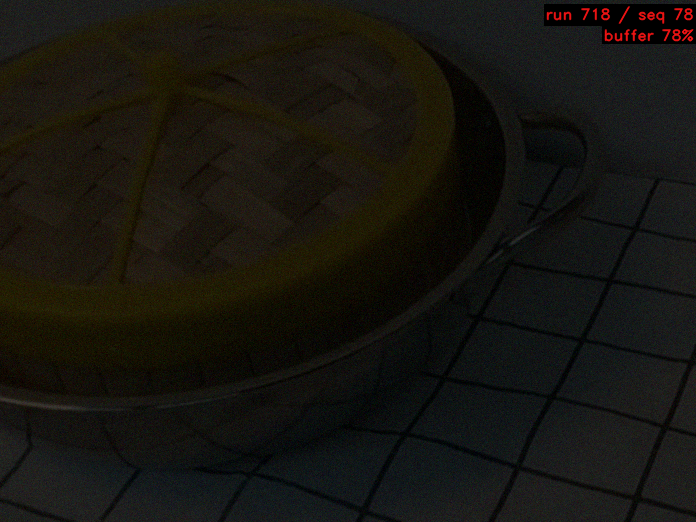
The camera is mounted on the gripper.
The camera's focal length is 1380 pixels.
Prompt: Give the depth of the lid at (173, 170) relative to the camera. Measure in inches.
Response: 21.6 inches

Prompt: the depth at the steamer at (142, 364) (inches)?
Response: 20.0 inches

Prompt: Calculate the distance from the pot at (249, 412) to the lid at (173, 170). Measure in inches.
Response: 4.0 inches

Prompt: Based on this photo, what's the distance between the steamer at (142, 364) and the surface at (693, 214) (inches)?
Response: 10.8 inches

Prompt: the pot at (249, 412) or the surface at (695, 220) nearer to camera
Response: The pot at (249, 412)

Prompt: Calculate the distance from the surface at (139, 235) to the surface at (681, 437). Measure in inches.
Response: 8.7 inches

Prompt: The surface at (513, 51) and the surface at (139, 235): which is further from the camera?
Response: The surface at (513, 51)

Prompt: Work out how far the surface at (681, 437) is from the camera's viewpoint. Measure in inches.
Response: 20.9 inches

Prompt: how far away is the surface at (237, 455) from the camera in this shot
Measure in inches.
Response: 21.3 inches

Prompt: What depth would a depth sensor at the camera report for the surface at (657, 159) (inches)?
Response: 26.0 inches

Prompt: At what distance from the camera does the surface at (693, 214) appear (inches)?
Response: 25.0 inches

